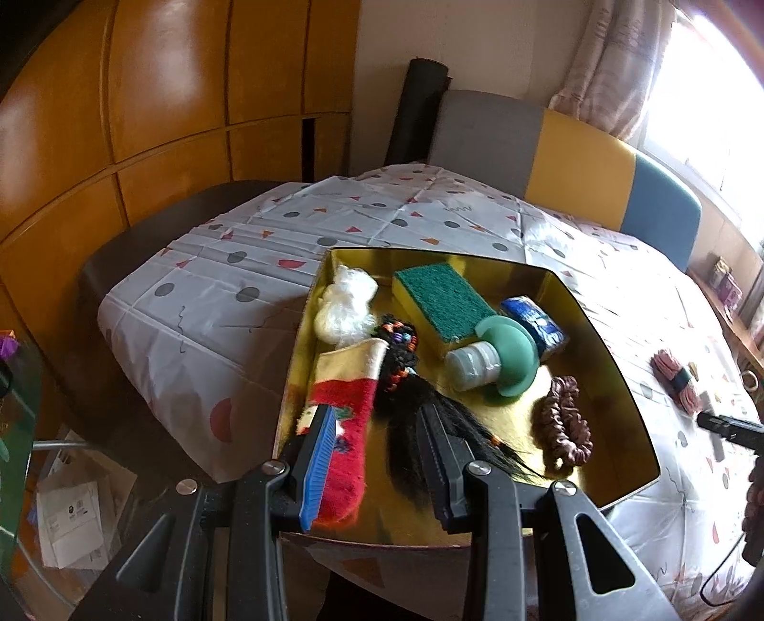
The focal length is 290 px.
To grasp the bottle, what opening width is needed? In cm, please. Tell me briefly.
Approximately 4.6 cm.
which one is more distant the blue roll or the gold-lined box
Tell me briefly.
The blue roll, I'd say.
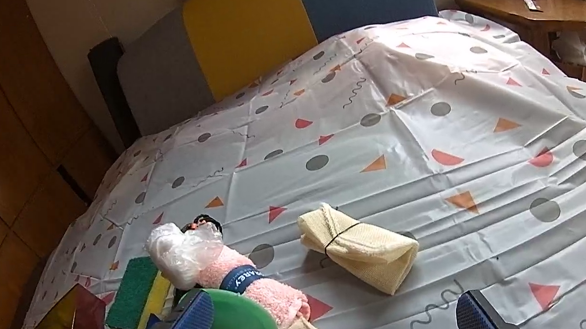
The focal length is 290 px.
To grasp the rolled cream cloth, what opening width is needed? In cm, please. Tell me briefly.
Approximately 4.3 cm.
